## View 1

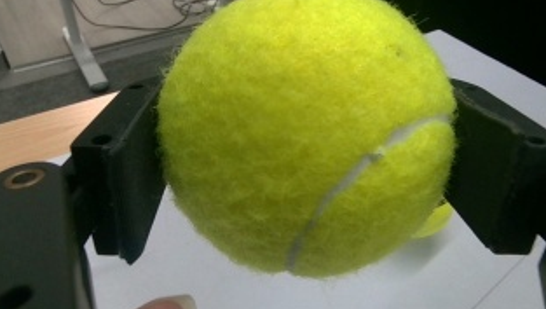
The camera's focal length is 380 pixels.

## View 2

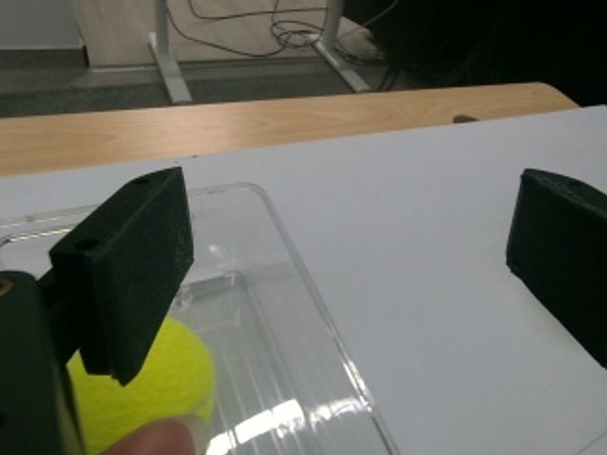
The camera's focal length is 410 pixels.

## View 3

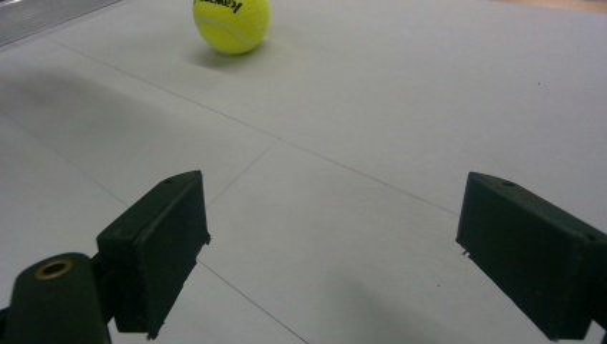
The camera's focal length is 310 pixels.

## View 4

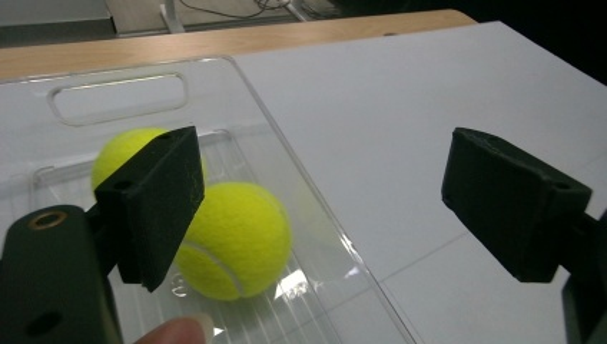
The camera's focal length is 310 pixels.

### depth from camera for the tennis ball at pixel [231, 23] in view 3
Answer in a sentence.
I'd estimate 0.255 meters.

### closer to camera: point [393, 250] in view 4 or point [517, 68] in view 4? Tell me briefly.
Point [393, 250] in view 4, it seems.

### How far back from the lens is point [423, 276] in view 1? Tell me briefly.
0.295 meters or so.

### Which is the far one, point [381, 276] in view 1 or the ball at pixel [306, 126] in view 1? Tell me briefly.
Point [381, 276] in view 1.

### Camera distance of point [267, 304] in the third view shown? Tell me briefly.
Close to 0.138 meters.

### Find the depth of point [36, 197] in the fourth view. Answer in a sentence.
It's roughly 0.217 meters from the lens.

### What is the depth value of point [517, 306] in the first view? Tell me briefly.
Close to 0.286 meters.

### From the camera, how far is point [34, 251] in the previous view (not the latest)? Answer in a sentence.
I'd estimate 0.164 meters.

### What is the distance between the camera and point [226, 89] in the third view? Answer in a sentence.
Its depth is about 0.257 meters.

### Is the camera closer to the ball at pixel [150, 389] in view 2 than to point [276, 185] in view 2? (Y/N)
Y

